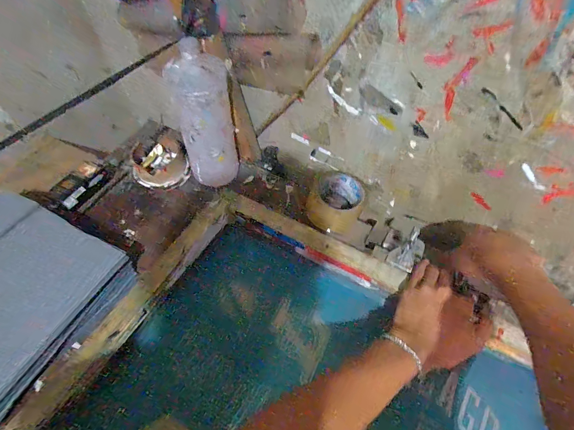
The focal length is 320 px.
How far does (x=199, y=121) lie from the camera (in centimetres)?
44.7

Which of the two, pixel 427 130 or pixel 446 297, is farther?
pixel 427 130

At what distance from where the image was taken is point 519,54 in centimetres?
30.3

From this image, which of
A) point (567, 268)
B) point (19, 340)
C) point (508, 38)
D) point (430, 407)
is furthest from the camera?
point (567, 268)

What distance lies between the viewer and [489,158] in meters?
0.394

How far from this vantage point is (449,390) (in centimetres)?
38.6

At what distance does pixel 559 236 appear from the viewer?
41.5 cm

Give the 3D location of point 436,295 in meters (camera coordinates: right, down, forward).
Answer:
(0.177, 0.095, 0.379)

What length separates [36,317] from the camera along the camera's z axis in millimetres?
352

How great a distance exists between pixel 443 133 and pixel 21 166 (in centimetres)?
50.8

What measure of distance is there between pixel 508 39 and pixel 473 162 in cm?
15.0

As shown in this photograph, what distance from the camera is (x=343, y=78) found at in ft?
1.374

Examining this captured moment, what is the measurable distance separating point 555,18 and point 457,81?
0.092 m

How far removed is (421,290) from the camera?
39.1 cm

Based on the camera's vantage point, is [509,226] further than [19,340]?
Yes

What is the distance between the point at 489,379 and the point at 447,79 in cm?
36.2

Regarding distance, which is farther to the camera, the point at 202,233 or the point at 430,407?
the point at 202,233

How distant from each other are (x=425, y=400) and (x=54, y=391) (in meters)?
0.422

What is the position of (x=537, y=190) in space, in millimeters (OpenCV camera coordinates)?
(304, -30, 389)

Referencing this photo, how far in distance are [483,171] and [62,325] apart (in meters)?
0.553

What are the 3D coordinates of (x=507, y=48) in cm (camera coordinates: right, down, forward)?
(21.1, -15.9, 30.6)

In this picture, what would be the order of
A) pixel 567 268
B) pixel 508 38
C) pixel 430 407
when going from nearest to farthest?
pixel 508 38 < pixel 430 407 < pixel 567 268

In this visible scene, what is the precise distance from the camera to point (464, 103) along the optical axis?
364 millimetres
